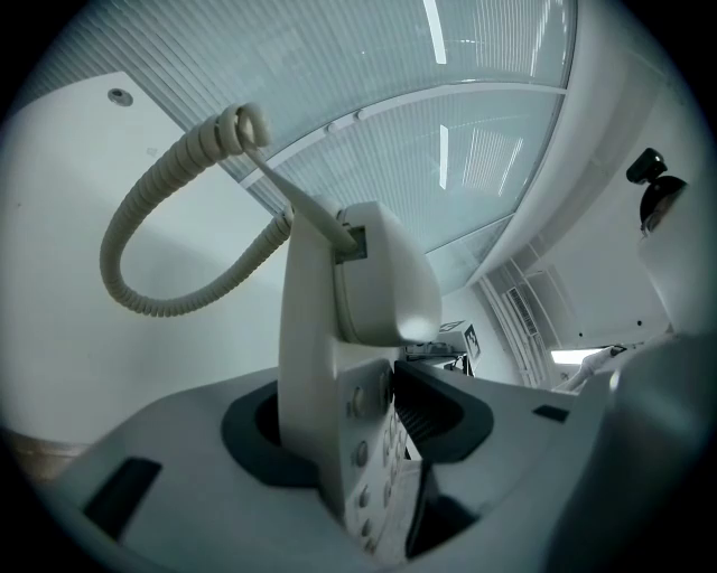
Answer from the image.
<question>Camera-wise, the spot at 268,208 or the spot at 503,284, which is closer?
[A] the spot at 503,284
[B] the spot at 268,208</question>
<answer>B</answer>
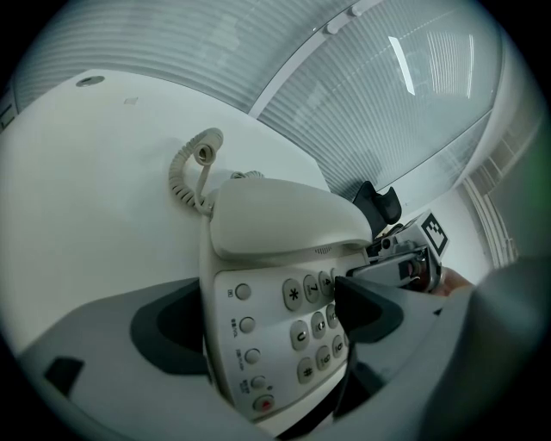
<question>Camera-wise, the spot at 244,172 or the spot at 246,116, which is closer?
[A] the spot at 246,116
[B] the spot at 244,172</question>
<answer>B</answer>
